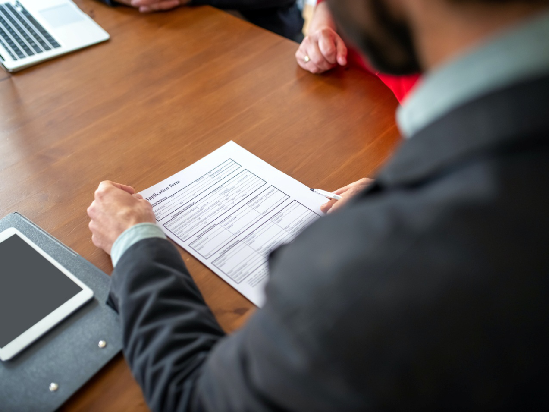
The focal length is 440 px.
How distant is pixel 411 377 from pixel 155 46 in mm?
1209

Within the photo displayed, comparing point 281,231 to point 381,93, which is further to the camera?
point 381,93

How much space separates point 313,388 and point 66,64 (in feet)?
3.83

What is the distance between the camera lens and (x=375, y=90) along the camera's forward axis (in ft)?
3.80

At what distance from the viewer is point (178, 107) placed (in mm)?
1084

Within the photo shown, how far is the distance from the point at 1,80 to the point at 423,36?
112 centimetres

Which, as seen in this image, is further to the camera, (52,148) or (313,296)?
(52,148)

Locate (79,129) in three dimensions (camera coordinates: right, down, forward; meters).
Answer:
(-0.45, -0.18, 1.01)

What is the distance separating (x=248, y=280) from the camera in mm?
733

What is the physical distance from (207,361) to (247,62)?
93 cm

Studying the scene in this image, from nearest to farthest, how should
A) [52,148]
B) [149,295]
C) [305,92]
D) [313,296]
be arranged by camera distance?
1. [313,296]
2. [149,295]
3. [52,148]
4. [305,92]

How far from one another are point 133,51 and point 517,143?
3.84 ft

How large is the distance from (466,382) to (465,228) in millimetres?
123

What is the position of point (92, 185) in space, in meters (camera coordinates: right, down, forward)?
(-0.37, -0.04, 0.89)

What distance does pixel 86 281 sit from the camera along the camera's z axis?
72 centimetres

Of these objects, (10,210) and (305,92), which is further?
(305,92)

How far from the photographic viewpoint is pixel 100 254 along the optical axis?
0.77m

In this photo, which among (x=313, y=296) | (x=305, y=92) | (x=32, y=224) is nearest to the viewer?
(x=313, y=296)

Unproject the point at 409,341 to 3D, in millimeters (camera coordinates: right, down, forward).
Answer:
(104, 104, 341)

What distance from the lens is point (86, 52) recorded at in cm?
126

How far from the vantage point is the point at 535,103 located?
0.34m

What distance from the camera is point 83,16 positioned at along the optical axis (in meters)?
1.39

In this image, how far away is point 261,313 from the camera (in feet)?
1.38
